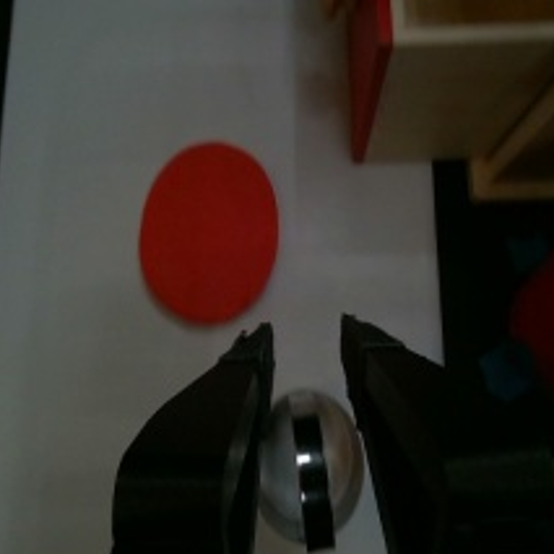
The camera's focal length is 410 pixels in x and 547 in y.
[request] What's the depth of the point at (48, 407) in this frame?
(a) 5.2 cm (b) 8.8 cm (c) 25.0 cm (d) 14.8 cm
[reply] (c) 25.0 cm
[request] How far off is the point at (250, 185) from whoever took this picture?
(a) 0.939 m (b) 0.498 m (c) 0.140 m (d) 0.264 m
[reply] (d) 0.264 m
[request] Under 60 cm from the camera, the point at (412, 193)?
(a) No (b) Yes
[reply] (b) Yes
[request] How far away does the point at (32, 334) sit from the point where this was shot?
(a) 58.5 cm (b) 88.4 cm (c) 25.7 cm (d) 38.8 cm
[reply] (c) 25.7 cm
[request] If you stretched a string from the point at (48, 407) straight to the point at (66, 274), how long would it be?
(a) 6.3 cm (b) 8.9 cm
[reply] (a) 6.3 cm
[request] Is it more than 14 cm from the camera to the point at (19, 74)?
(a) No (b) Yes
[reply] (b) Yes
